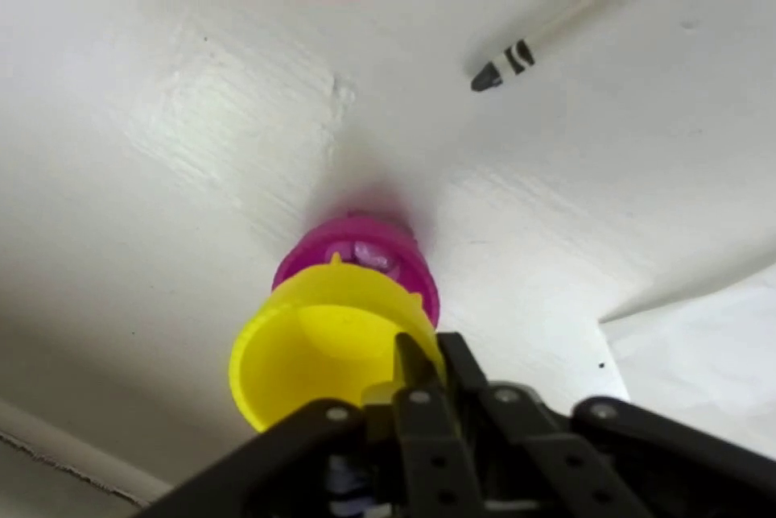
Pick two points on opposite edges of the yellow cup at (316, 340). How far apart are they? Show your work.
Actual size ≈ 5.7 cm
Edge pixels: (229, 369), (421, 306)
Size in the image = √((421 - 229)² + (369 - 306)²) = 202 px
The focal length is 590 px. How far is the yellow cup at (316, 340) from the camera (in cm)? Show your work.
Distance from the camera = focal length × actual size / size in the image = 590 × 5.7 / 202 = 16.6 cm
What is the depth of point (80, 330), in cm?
27.0
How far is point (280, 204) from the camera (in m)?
0.221
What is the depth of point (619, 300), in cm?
22.1
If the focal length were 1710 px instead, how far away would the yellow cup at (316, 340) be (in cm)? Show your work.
Distance from the camera = focal length × actual size / size in the image = 1710 × 5.7 / 202 = 48.3 cm
